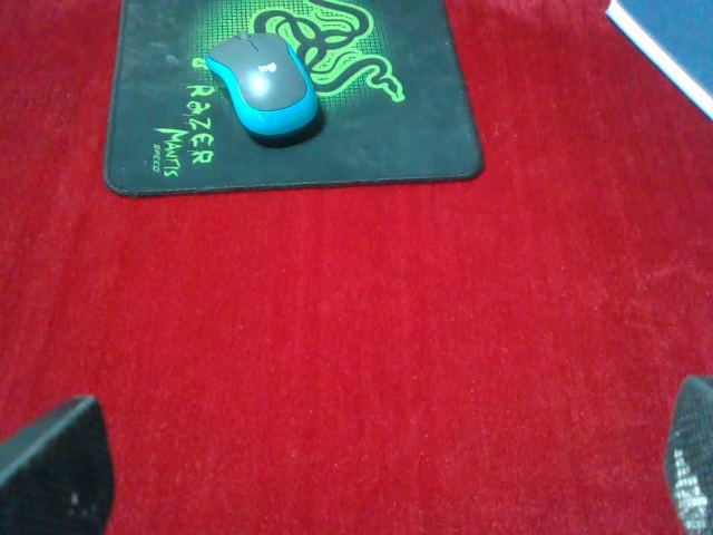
[request] how much further does the gripper need to advance to be level with the mouse located at (265, 78)
Answer in m. Return JSON.
[reply] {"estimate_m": 0.343}
[request] how far is the mouse located at (265, 78) off the gripper centerline, left or right? Answer in m. Return JSON. Count right as positive.
[reply] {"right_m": -0.063}
